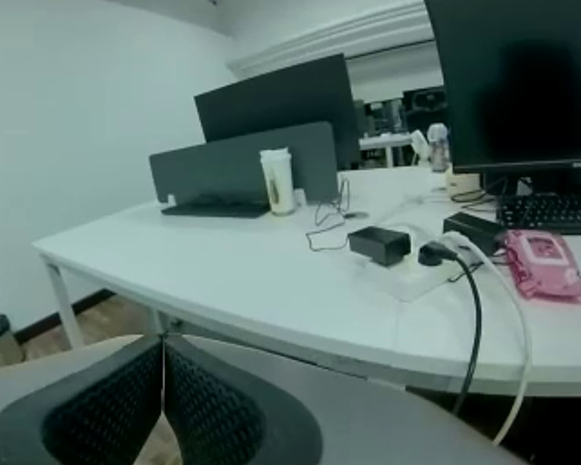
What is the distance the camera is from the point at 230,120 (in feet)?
3.35

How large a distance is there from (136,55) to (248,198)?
6.485ft

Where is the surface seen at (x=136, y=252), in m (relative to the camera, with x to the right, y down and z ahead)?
(-0.391, 0.061, 0.637)

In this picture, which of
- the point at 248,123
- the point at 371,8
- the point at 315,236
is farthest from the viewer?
the point at 371,8

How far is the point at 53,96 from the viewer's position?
46.31 inches

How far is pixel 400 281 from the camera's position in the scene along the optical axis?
1.303 feet

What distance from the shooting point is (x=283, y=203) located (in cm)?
81.8

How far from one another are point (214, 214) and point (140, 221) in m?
0.32

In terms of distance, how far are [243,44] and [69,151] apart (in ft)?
9.47

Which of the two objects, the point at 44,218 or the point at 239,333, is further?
the point at 44,218

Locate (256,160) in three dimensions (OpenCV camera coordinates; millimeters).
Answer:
(-106, -241, 907)

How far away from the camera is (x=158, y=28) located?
2.03 metres

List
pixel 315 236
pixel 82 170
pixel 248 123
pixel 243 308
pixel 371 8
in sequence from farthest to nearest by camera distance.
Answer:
1. pixel 371 8
2. pixel 82 170
3. pixel 248 123
4. pixel 315 236
5. pixel 243 308

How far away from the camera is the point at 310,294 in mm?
437

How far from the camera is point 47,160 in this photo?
1199 mm

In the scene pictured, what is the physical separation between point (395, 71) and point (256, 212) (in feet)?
11.50

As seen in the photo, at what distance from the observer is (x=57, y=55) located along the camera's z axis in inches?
45.16

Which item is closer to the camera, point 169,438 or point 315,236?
point 315,236

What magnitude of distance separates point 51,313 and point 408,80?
443.1cm

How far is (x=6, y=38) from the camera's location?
79.6cm

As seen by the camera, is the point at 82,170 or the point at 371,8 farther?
the point at 371,8

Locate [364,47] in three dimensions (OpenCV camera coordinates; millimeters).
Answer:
(1047, -2126, 3071)

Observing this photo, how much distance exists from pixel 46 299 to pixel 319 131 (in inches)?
72.31
